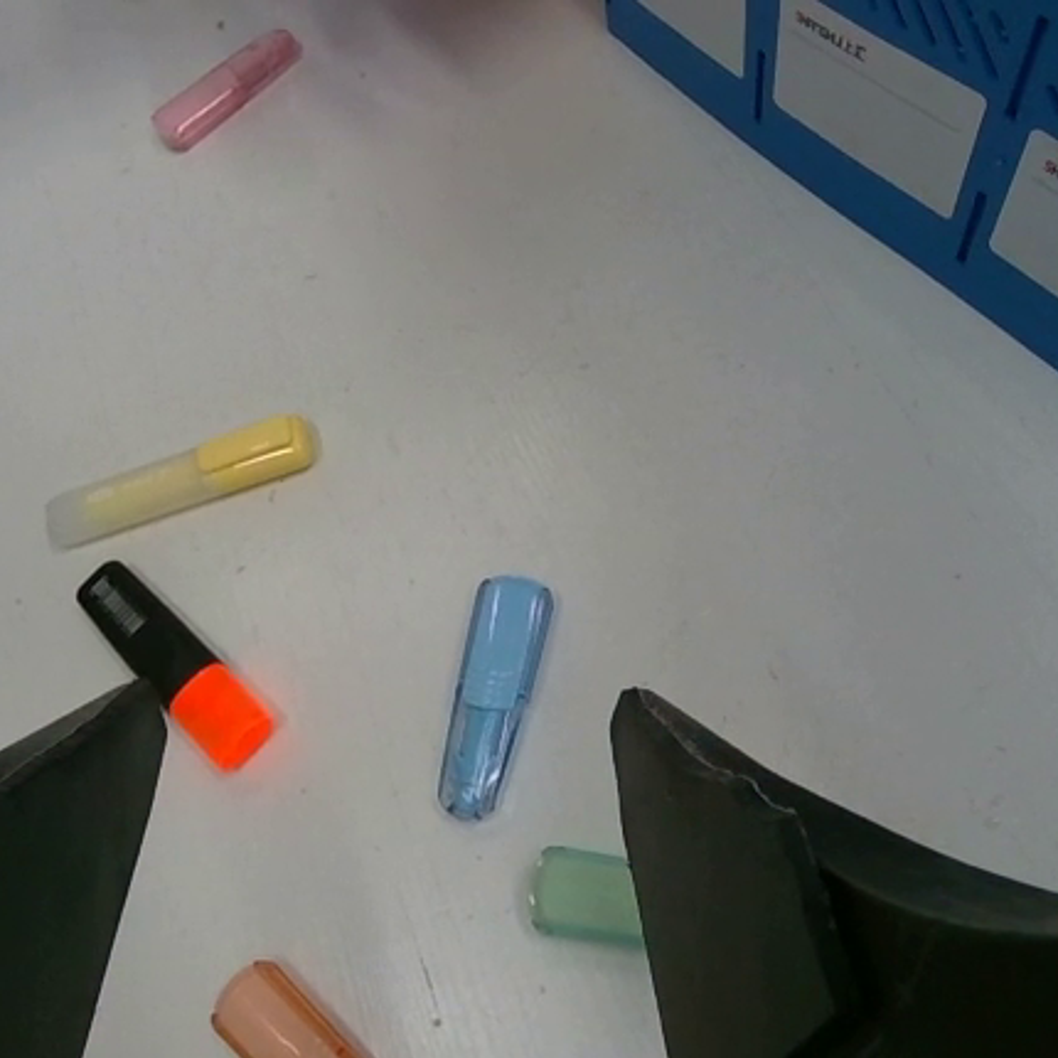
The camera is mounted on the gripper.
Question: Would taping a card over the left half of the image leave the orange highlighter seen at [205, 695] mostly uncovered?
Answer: no

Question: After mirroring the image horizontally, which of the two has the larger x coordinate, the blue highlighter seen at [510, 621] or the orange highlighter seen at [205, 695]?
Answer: the orange highlighter

